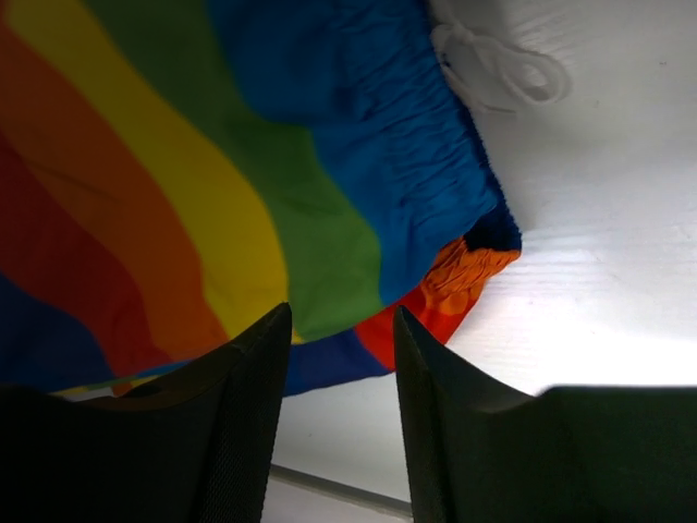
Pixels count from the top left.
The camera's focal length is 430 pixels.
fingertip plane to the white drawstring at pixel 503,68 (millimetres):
82
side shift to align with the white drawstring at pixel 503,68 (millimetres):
right by 62
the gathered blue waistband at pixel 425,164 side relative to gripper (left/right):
right
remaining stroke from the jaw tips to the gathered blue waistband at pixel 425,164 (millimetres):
48
